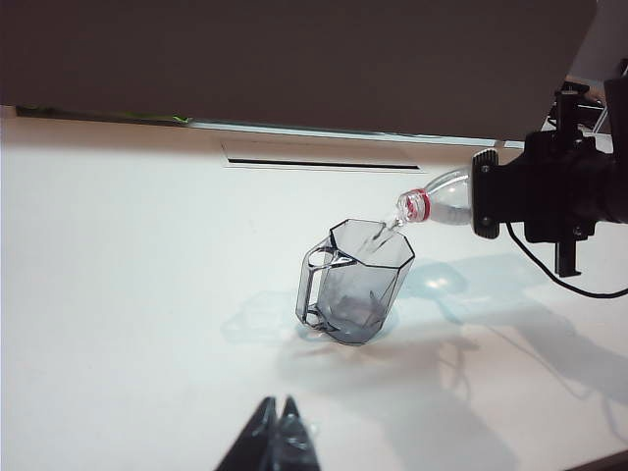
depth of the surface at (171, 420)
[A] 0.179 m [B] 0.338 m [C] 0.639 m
B
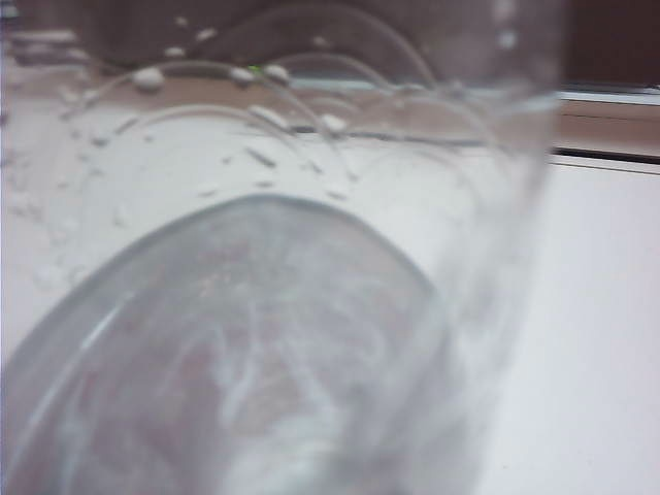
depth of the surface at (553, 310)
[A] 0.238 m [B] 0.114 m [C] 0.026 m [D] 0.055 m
A
